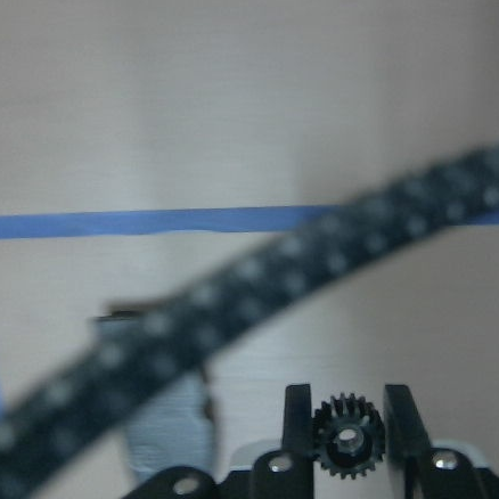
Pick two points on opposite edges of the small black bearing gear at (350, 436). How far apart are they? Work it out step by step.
Actual span ≈ 1.7 cm
Edge pixels: (315, 436), (384, 436)
Span in the image = 384 - 315 = 69 px
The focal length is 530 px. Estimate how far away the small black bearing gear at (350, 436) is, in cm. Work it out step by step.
Depth = focal length · actual span / span in the image = 530 · 1.7 / 69 = 13.1 cm
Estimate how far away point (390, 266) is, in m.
0.210
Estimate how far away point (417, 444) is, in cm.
11.9
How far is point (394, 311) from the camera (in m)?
0.215
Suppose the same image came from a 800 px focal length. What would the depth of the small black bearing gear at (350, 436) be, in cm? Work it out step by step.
Depth = focal length · actual span / span in the image = 800 · 1.7 / 69 = 19.7 cm
